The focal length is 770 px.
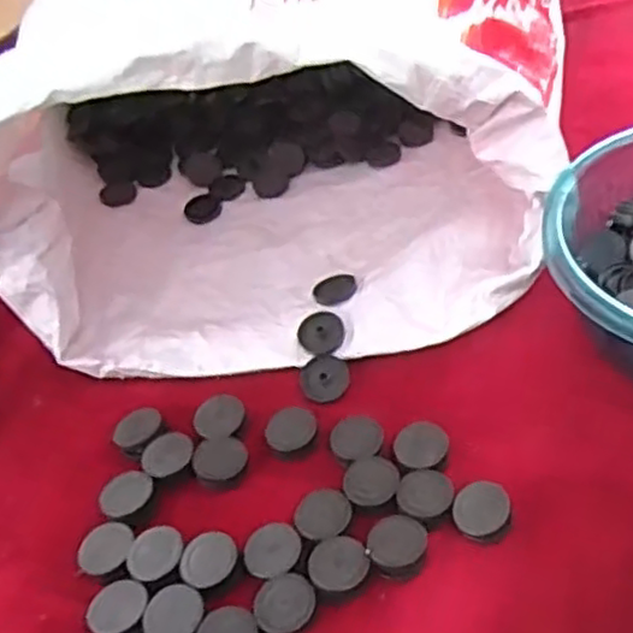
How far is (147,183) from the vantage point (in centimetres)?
75.5

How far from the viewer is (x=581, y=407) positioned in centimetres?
46.5

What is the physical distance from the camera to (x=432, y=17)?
2.009ft

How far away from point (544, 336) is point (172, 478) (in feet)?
0.846

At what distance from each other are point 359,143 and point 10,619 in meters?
0.465

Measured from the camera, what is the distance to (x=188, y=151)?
2.532ft

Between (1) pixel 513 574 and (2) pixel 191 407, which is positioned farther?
(2) pixel 191 407

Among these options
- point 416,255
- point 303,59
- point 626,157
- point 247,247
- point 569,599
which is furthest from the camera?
point 247,247

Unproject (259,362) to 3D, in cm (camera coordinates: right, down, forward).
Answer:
(-3.8, 3.3, 55.4)

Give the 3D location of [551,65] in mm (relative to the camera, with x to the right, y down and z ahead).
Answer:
(199, -212, 633)

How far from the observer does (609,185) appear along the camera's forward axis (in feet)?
1.713

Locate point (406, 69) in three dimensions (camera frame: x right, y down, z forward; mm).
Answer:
(54, -148, 459)

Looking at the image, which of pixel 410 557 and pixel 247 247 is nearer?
pixel 410 557

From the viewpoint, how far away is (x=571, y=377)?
0.479 m

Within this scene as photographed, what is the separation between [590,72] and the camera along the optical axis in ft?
2.395

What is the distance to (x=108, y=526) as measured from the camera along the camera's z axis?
1.593 ft

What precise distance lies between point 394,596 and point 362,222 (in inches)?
12.99

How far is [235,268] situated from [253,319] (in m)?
0.064

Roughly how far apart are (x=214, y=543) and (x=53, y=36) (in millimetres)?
345

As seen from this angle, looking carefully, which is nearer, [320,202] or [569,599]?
[569,599]

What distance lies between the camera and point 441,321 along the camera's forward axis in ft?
1.765

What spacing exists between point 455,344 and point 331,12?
0.925ft

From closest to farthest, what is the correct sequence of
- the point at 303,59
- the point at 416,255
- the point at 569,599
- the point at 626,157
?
1. the point at 569,599
2. the point at 303,59
3. the point at 626,157
4. the point at 416,255
